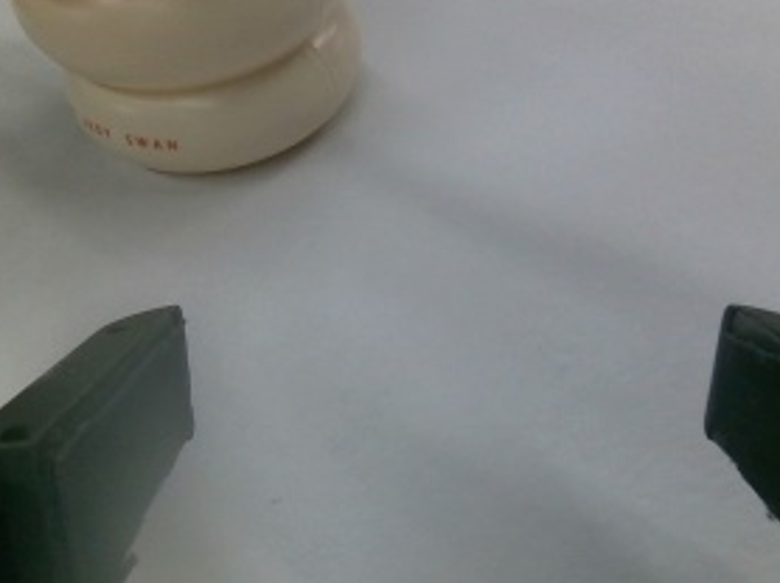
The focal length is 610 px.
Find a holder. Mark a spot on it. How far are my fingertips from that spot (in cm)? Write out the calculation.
Where the fingertips would meet: at (443, 329), depth ≈ 11.2 cm
Holder: at (183, 63), depth ≈ 16.6 cm
Ahead = object depth − fingertip depth = 16.6 − 11.2 = 5.4 cm
Right of the fingertips ≈ -6.6 cm
Down from the fingertips ≈ -6.9 cm
Distance = √(ahead² + right² + down²) = √(5.4² + (-6.6)² + (-6.9)²) = 11.0 cm
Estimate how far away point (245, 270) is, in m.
0.178
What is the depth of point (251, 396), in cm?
15.3
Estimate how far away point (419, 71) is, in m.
0.231
